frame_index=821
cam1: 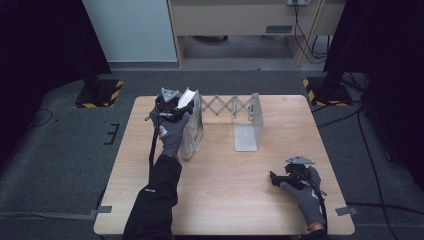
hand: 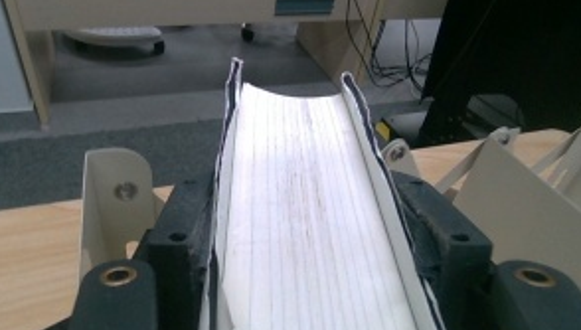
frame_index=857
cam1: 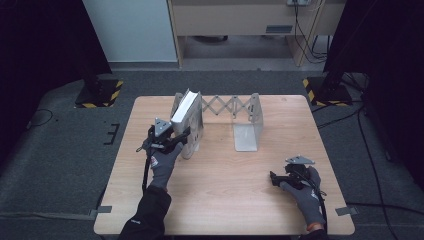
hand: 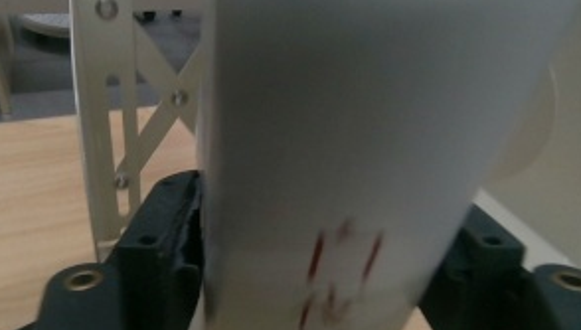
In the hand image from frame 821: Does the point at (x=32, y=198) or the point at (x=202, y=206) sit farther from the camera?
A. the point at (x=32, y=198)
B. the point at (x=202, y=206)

A

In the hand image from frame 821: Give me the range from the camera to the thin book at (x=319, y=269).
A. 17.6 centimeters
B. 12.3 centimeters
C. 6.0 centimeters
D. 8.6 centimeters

D

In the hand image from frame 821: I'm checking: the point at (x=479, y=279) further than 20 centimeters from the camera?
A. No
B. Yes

A

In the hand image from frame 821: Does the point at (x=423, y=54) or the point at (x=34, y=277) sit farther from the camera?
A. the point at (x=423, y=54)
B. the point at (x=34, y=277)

A

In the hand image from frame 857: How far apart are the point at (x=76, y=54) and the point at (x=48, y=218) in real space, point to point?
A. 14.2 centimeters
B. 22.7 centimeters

A

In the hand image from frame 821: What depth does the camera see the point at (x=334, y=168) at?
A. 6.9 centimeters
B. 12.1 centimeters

B

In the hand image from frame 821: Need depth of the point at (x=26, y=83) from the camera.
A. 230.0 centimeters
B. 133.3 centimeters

B

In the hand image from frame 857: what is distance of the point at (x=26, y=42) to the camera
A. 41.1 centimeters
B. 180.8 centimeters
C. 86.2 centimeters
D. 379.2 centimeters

B

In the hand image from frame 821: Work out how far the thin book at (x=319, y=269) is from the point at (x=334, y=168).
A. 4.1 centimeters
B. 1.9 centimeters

A

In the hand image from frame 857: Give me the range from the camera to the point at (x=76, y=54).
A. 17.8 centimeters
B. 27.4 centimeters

A

